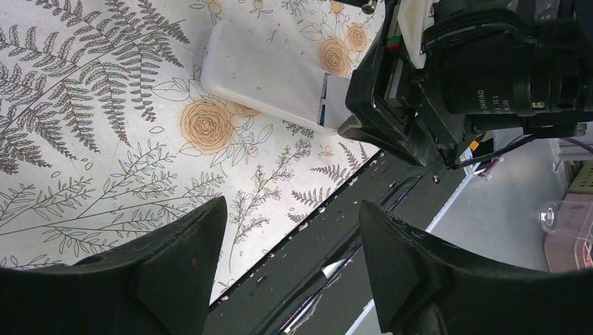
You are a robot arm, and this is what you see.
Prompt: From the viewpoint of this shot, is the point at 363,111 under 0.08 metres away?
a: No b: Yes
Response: a

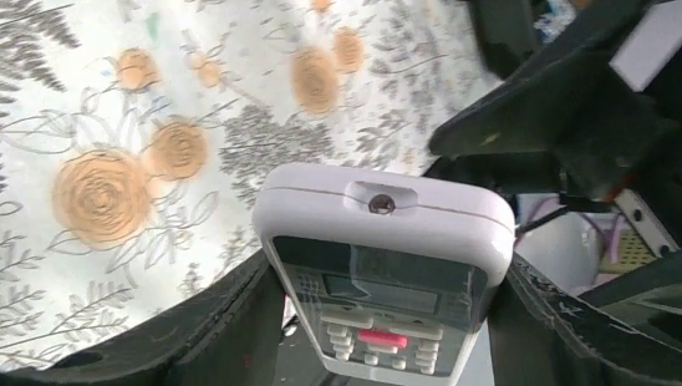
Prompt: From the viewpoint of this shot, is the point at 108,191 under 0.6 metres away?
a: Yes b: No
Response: a

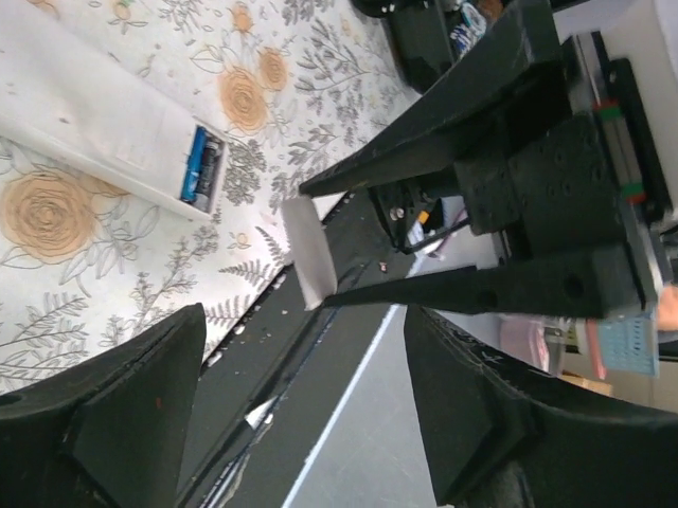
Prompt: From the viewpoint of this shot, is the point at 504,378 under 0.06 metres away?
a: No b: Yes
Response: a

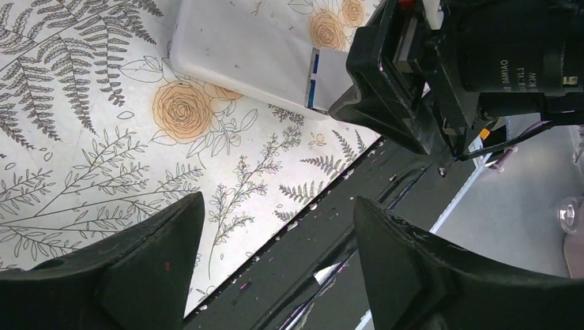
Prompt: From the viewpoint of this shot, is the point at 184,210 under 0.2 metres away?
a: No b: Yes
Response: b

